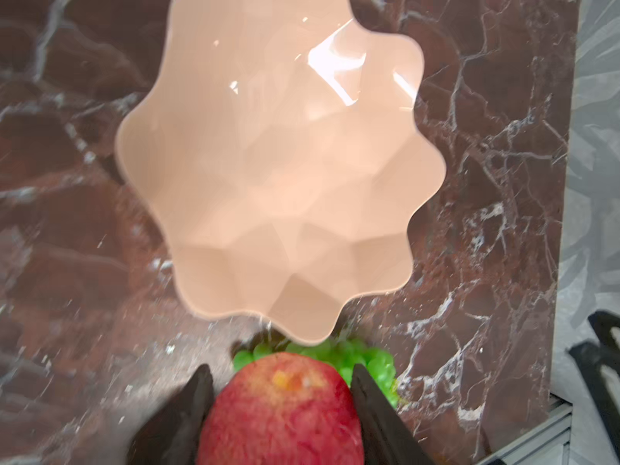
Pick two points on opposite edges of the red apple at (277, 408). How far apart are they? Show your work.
Real size ~ 4.2 cm
Opposite edges: (211, 408), (354, 408)
Size in the image = 354 - 211 = 143 px
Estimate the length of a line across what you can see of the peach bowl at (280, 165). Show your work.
Real size ~ 24.0 cm
Opposite edges: (134, 109), (417, 208)
Size in the image = sqrt((417 - 134)**2 + (208 - 109)**2) = 300 px
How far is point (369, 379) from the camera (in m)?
0.08
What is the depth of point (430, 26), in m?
0.30
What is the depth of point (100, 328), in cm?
20.9
